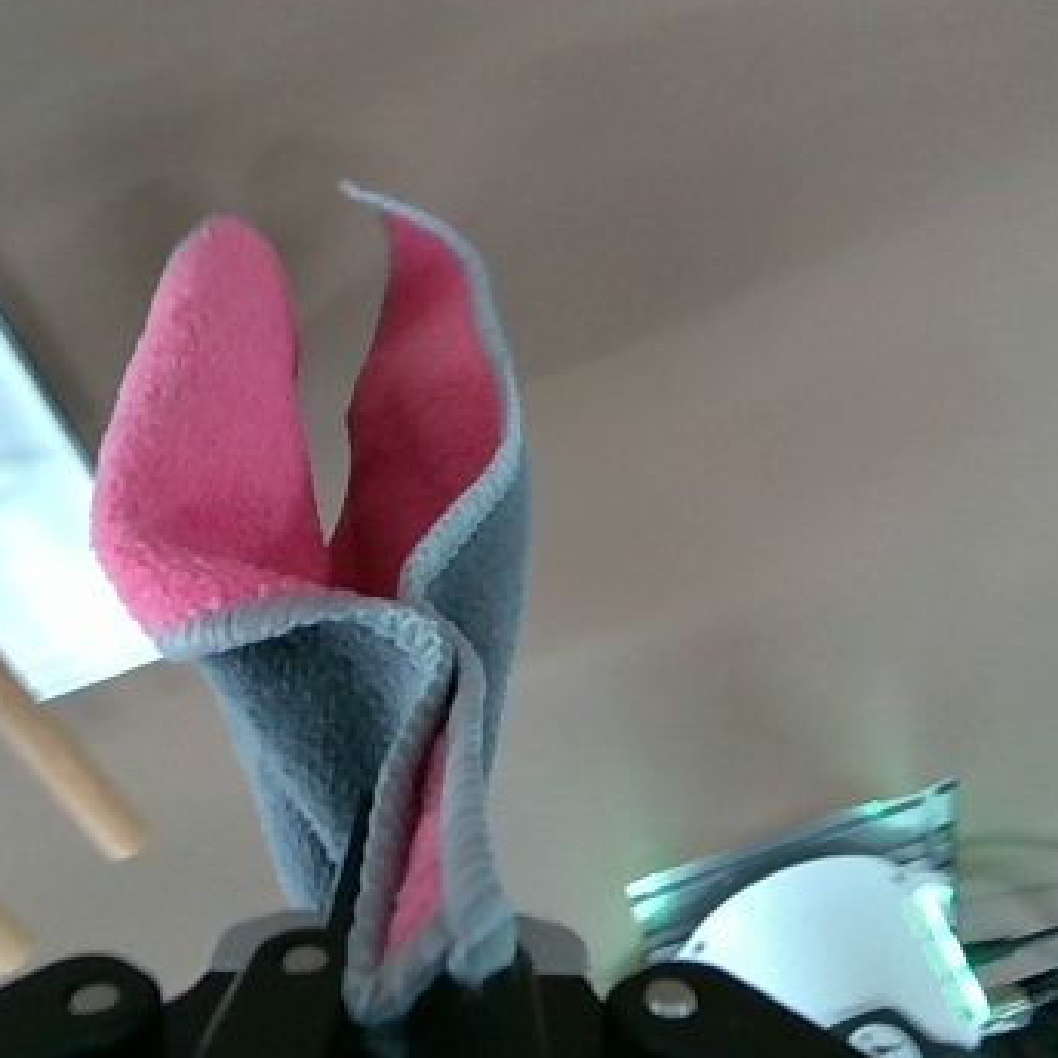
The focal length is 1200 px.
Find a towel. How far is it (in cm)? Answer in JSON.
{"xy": [355, 653], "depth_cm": 15.3}
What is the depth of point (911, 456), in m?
0.53
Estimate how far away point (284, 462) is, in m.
0.20
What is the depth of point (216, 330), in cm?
20.9
